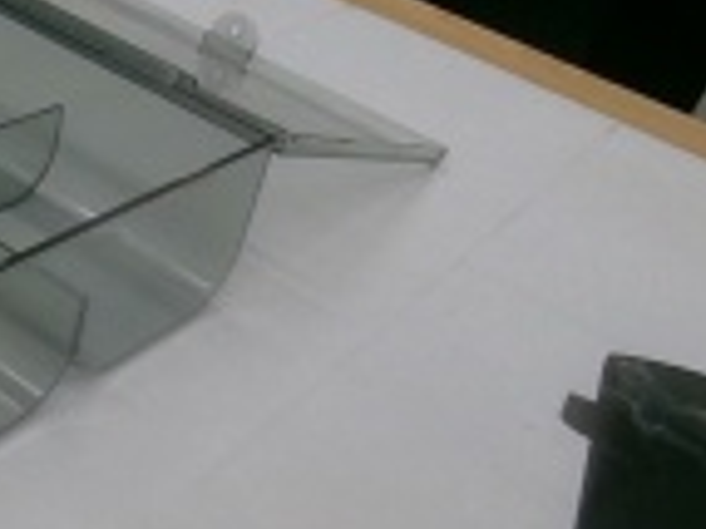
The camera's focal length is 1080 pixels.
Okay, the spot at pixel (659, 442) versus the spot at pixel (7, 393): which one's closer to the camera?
spot at pixel (659, 442)
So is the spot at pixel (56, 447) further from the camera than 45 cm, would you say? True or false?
False
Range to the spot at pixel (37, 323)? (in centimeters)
19.8
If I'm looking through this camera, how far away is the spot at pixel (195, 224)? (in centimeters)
23.5
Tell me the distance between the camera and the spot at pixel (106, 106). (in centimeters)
26.8
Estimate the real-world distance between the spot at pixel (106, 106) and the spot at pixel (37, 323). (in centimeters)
8.7
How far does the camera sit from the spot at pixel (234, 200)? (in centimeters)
24.6
